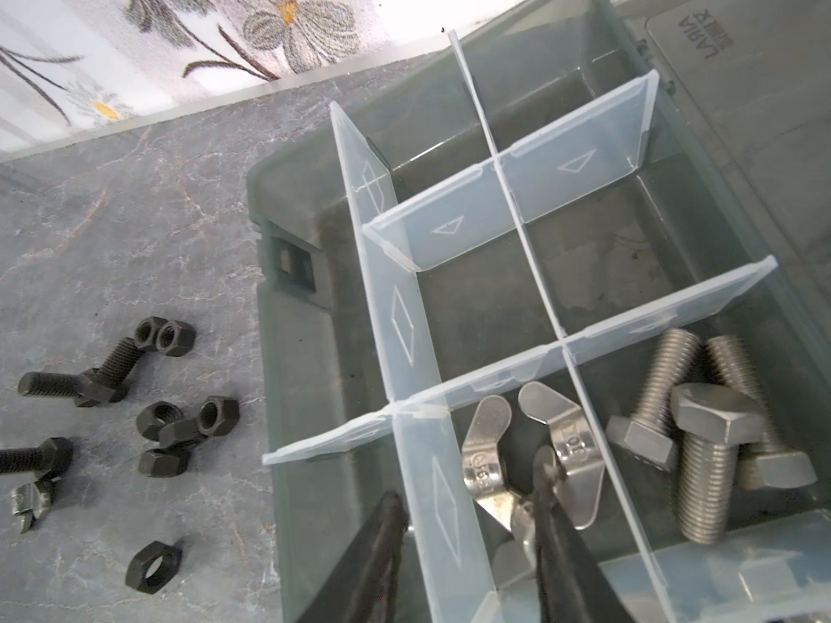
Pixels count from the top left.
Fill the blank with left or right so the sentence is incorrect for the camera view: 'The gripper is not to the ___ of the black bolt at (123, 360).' Right
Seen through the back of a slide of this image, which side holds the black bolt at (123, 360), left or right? Right
